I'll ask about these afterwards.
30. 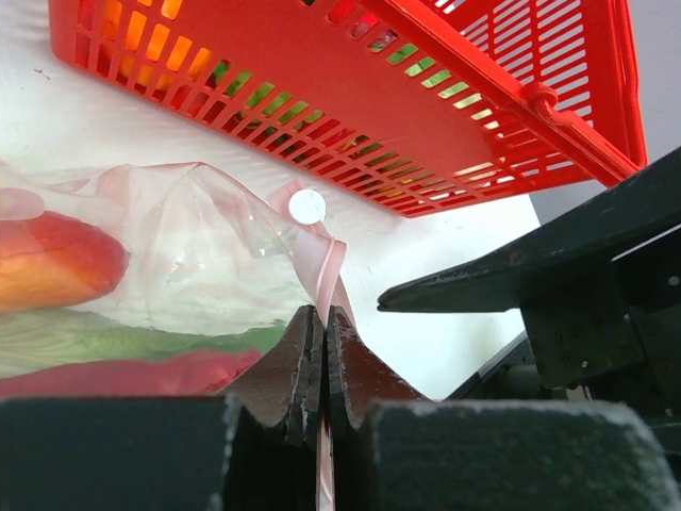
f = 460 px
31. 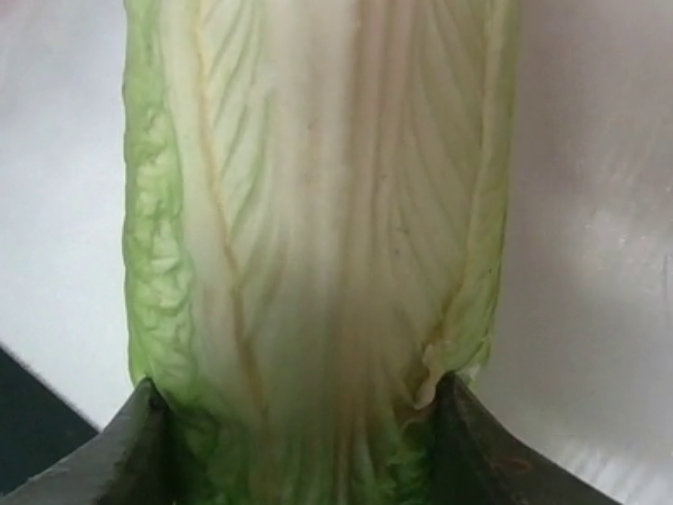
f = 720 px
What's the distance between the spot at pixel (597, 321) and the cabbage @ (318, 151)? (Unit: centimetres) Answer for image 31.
Approximately 11.3 centimetres.

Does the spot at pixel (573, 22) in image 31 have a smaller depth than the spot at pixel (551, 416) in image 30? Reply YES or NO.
NO.

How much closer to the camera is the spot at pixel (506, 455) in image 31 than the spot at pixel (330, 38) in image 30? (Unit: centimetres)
16.8 centimetres.

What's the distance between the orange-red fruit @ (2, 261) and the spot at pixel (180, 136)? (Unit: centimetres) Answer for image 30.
Approximately 18.9 centimetres.

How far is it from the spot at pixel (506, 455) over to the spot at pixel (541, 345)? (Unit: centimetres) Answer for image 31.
Approximately 10.7 centimetres.

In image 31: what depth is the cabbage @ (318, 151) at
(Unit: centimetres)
Approximately 11.1 centimetres.

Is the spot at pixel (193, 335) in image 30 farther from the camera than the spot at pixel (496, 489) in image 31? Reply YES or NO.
YES.

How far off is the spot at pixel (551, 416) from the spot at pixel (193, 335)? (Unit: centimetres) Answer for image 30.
Approximately 25.9 centimetres.

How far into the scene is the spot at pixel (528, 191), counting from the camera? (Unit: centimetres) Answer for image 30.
Approximately 40.9 centimetres.

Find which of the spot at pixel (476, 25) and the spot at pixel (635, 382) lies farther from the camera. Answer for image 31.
The spot at pixel (635, 382).

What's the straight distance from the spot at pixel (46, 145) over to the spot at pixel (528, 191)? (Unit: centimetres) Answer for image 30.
Approximately 39.0 centimetres.

